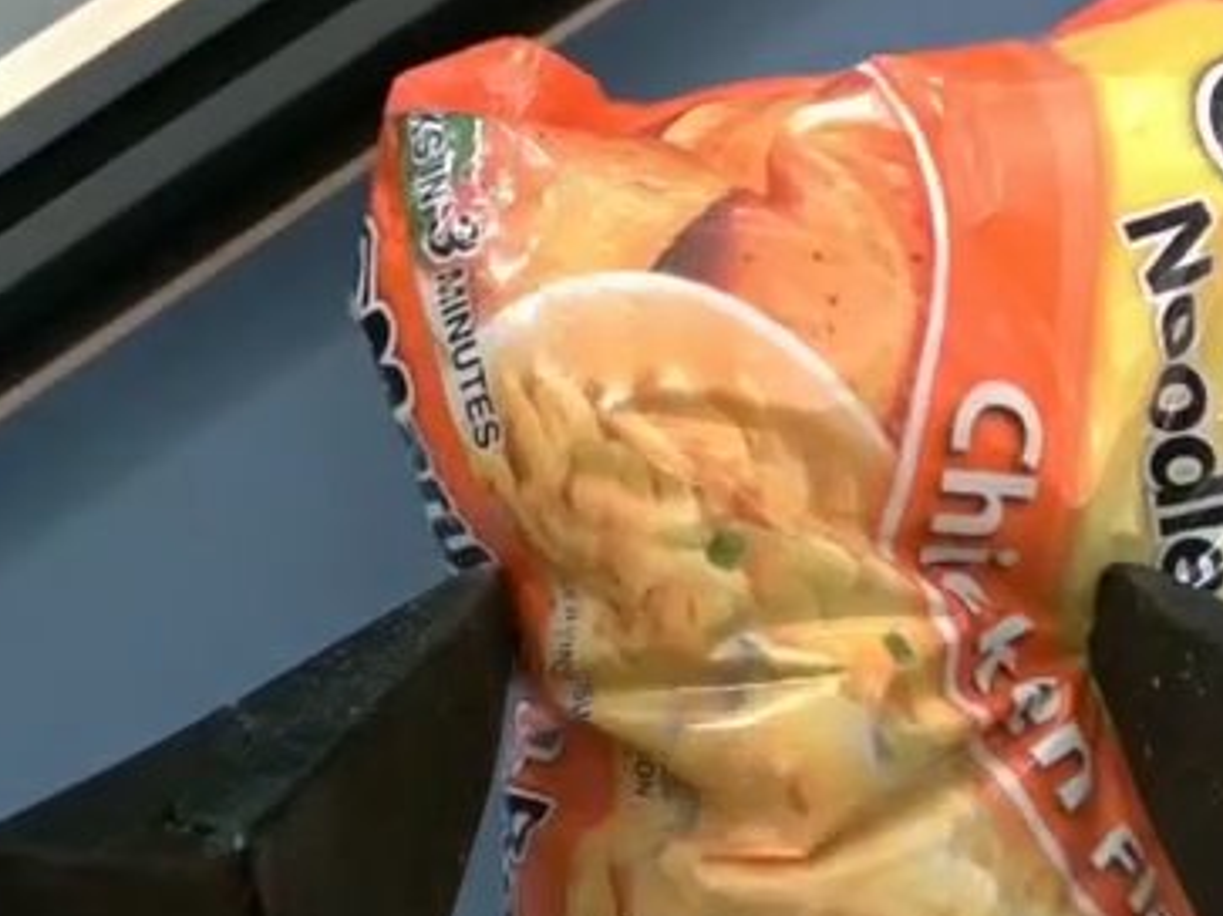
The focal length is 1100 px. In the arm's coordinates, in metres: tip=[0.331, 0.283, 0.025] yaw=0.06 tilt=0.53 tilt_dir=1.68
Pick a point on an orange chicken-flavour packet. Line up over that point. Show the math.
Orange chicken-flavour packet: at (870, 513)
Spot straight below the gripper: (811, 615)
Gap right in the image ~ 0.005 m
Gap up in the image ~ 0.009 m
Image right, in the arm's axes = (cos(yaw), sin(yaw)) = (cos(0.06), sin(0.06)) = (0.998, 0.060)
Image up, in the arm's axes = (-sin(yaw), cos(yaw)) = (-0.060, 0.998)
Move = gap right * image right + gap up * image up = 0.005 * (0.998, 0.060) + 0.009 * (-0.060, 0.998) = (0.004, 0.009) m
New position = tip + move = (0.331, 0.283) + (0.004, 0.009) = (0.335, 0.292) m
Length of the move = sqrt(0.004**2 + 0.009**2) = 0.010 m
Lined up to begin with (within 0.02 m)? 0.010 < 0.02, so yes
